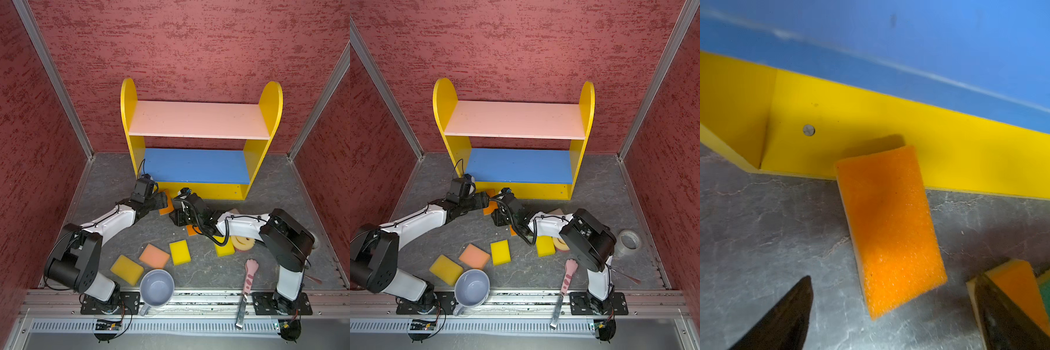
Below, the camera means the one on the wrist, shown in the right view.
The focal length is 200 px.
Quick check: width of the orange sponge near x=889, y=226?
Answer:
From the image, the width of the orange sponge near x=889, y=226 is estimated at 70mm.
